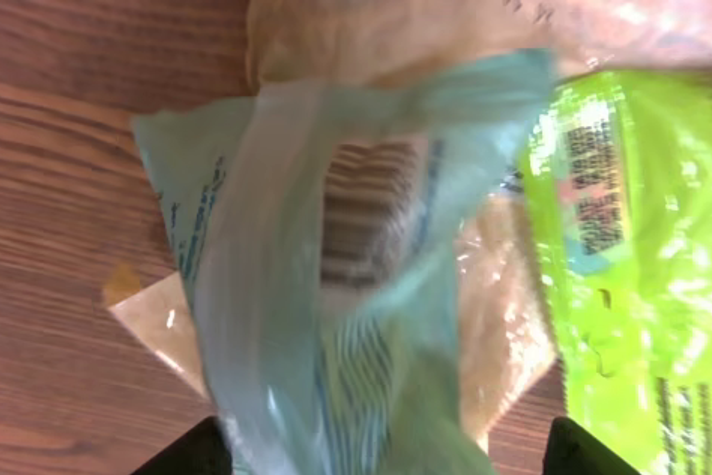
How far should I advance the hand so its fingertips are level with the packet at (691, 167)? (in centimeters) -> 3.5 cm
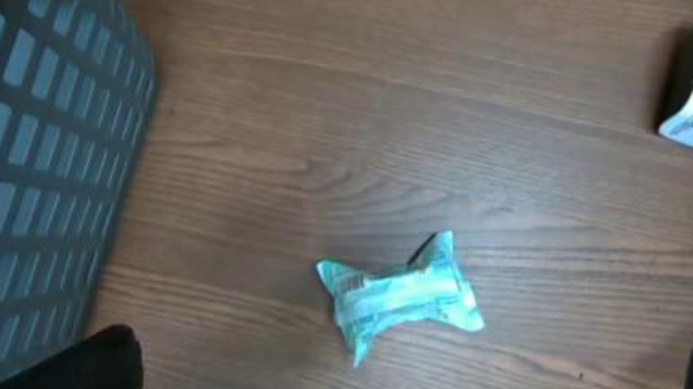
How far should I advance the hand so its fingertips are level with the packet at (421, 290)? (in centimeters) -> 25.5 cm
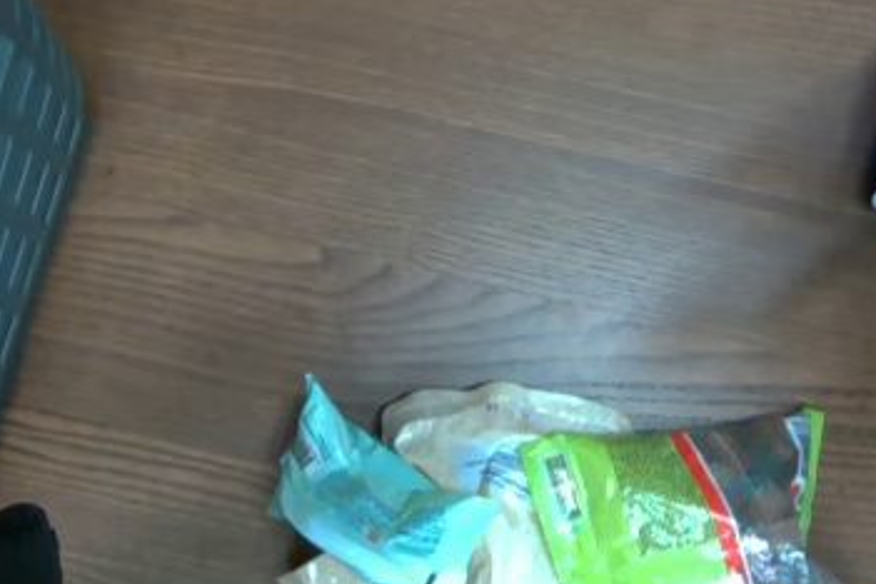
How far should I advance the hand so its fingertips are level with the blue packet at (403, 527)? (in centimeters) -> 20.9 cm
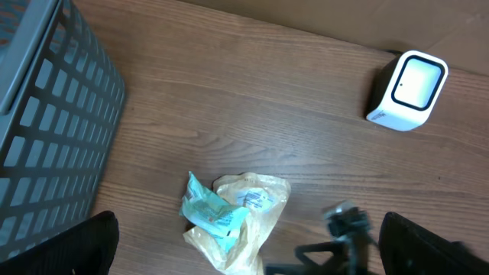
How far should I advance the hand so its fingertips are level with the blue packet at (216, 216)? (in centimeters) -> 21.2 cm
